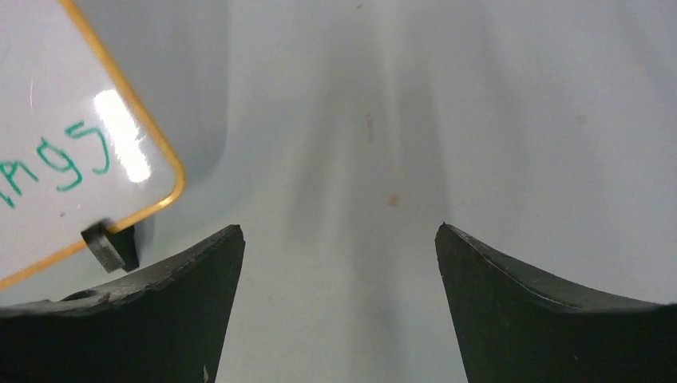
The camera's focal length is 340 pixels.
Question: What is the depth gap between the gripper fingertips and the whiteboard @ column 90, row 163, along the approach direction only (inches)?
Answer: About 2.3 inches along the axis.

Question: For alignment with the whiteboard @ column 90, row 163, would you move the gripper left or right?
Answer: Left, as far as I can tell.

